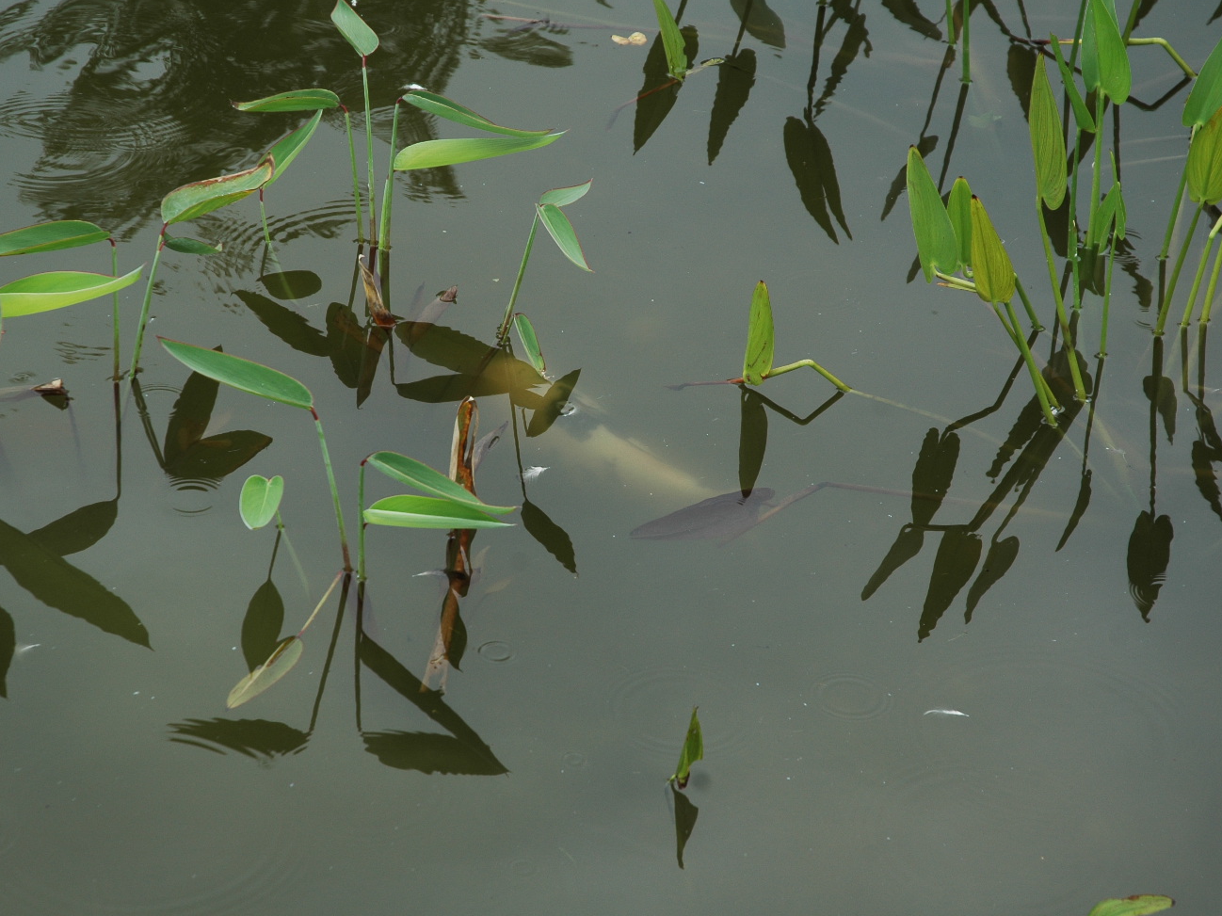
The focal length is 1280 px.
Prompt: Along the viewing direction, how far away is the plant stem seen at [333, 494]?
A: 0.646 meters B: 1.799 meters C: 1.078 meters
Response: C

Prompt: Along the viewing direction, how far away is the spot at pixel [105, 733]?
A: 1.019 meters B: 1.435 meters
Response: A

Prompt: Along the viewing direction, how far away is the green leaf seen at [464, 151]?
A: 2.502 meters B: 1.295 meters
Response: B

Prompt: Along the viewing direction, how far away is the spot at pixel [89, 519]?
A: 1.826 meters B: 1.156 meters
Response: B

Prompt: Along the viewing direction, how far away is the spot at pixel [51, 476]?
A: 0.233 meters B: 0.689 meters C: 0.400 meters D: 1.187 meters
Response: D

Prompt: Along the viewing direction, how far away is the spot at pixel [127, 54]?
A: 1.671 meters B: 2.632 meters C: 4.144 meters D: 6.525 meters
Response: A

